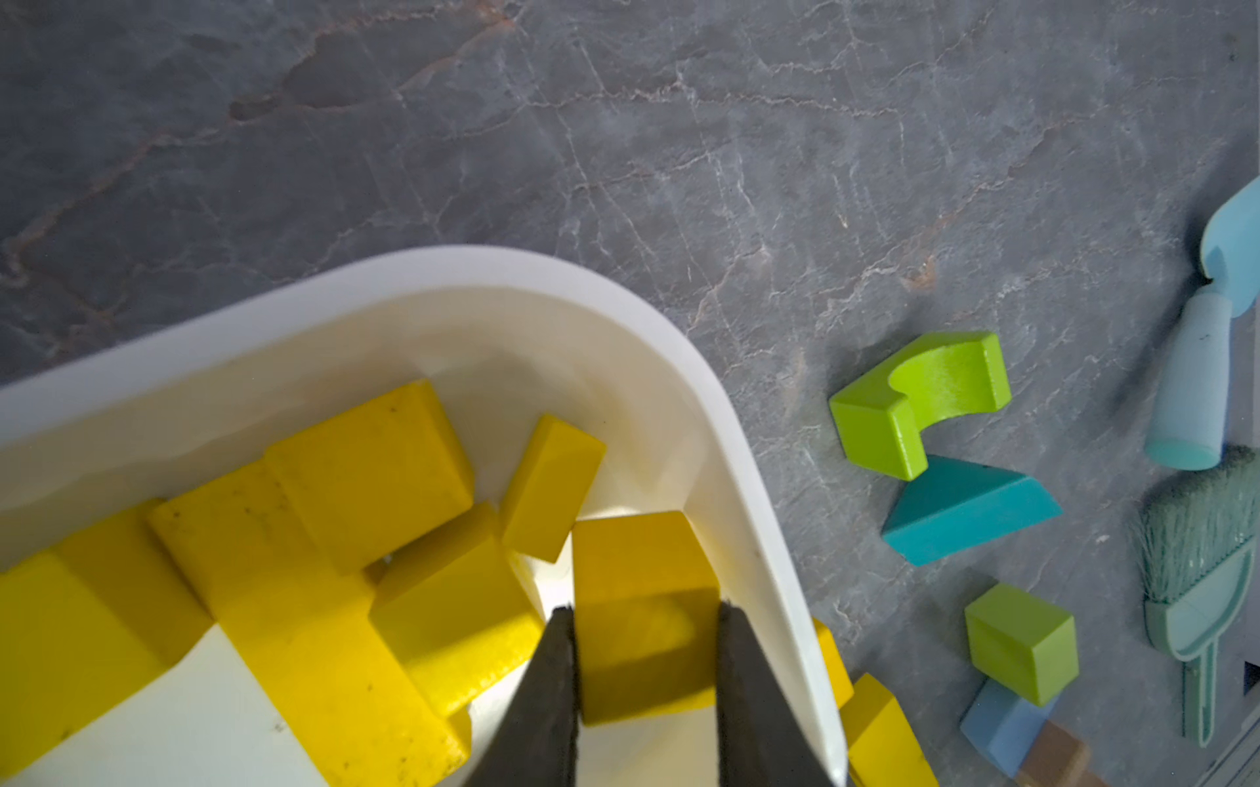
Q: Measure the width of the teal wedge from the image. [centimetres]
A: 3.5 cm wide.
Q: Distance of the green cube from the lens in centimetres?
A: It's 19.1 cm away.
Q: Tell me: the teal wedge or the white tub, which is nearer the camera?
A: It looks like the white tub is nearer.
